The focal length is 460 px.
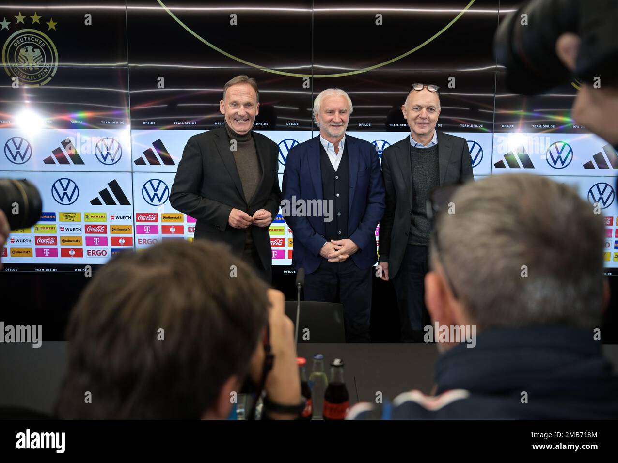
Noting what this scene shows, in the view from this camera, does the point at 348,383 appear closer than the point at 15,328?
Yes

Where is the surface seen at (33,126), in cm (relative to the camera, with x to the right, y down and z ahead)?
(-209, -80, 350)

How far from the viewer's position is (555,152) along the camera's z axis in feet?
11.6

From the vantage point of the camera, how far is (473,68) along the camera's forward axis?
3416 mm

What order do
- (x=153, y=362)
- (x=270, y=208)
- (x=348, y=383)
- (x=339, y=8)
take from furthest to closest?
(x=339, y=8), (x=270, y=208), (x=348, y=383), (x=153, y=362)

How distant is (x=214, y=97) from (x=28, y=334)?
7.60 ft

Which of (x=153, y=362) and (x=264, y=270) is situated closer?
(x=153, y=362)

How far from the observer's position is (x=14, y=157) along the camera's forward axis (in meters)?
3.51

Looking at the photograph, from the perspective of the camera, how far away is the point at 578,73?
83 cm

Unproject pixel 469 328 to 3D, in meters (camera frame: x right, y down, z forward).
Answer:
(0.24, 0.15, 0.69)

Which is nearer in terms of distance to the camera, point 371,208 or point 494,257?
point 494,257

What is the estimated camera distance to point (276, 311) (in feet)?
3.18

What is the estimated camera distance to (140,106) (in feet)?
11.4

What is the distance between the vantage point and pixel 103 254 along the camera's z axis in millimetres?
3615

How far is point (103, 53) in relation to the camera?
343cm

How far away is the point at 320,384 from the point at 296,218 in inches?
60.9

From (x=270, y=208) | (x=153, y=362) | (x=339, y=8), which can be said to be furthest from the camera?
(x=339, y=8)

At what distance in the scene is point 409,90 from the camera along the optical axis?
3471mm

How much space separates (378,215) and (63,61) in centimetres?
262

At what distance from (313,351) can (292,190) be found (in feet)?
4.68

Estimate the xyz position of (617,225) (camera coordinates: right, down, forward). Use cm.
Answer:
(240, -4, 361)

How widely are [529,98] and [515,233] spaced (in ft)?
10.9

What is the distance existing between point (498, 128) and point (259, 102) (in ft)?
5.92
